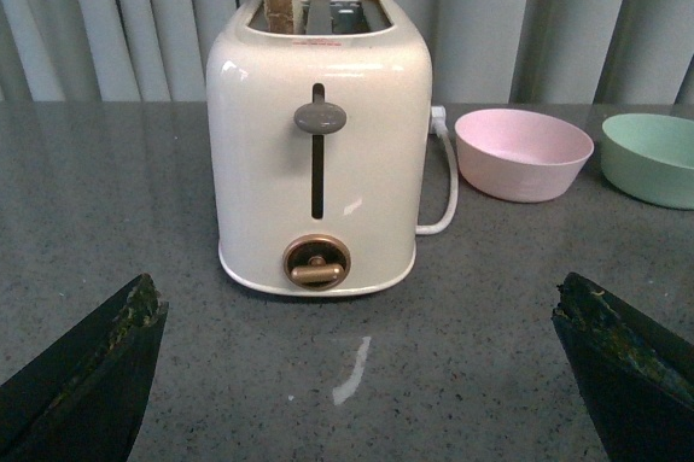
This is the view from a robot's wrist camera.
Ignoring sideways offset, the toaster at pixel (320, 161) is ahead of the fingertips along the tool axis by 5.6 in.
